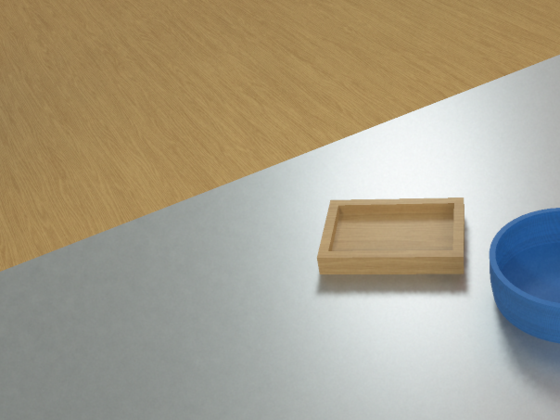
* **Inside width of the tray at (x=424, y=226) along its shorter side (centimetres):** 5.4
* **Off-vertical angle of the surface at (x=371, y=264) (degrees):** 0
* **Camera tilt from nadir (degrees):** 55
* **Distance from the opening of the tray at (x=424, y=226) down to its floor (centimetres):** 0.8
